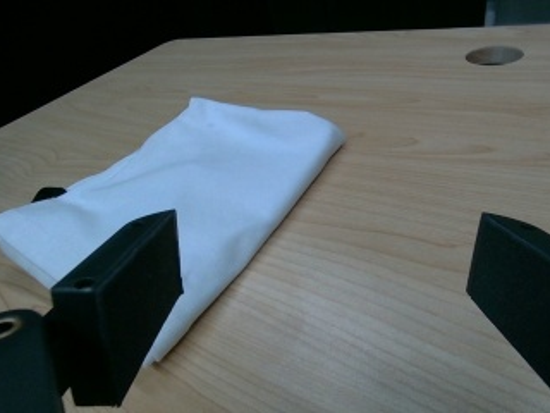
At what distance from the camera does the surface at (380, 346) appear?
About 15.7cm.
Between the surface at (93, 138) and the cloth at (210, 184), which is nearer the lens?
The cloth at (210, 184).
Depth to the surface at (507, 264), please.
Estimated at 8.2cm.
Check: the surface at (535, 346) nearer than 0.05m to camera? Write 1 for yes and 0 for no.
0
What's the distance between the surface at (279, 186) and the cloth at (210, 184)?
Around 4.5cm, point to point.
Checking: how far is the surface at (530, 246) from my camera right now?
It's roughly 7.6cm from the lens.
